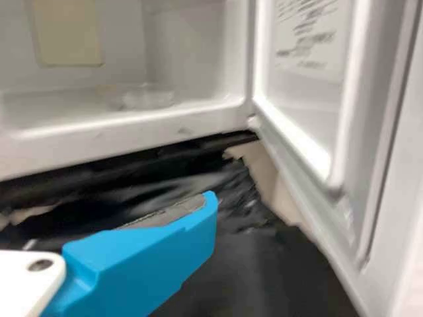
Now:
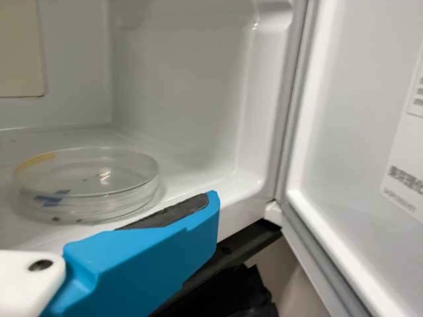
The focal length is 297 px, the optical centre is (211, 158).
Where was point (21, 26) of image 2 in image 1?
[90, 39]
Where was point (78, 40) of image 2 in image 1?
[124, 48]
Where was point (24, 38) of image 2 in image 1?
[92, 47]
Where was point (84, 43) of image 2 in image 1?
[127, 49]
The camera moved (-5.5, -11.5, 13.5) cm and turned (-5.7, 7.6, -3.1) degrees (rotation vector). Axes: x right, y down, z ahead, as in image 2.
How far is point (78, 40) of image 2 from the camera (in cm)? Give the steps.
Match in image 1: (124, 48)
Lens distortion: small
Without the rotation = (124, 48) rotated by (5.7, -7.6, 3.1) degrees = (82, 0)
Disparity in y = 0 - 40 = -40 px
Pixels from centre = 0 - 158 = -158 px
Depth = (focal length × move down - pixels from centre × move ahead) / disparity = (297 × (-11.5) - (-158) × 13.5) / (-40) = (-3415.5 - (-2133)) / (-40) = -1282.5 / (-40) = 32.1 cm
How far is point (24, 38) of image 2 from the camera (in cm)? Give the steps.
Match in image 1: (92, 47)
Lens distortion: small
Without the rotation = (92, 47) rotated by (5.7, -7.6, 3.1) degrees = (44, -5)
Disparity in y = -5 - 38 = -43 px
Pixels from centre = -5 - 158 = -163 px
Depth = (focal length × move down - pixels from centre × move ahead) / disparity = (297 × (-11.5) - (-163) × 13.5) / (-43) = (-3415.5 - (-2200.5)) / (-43) = -1215 / (-43) = 28.3 cm
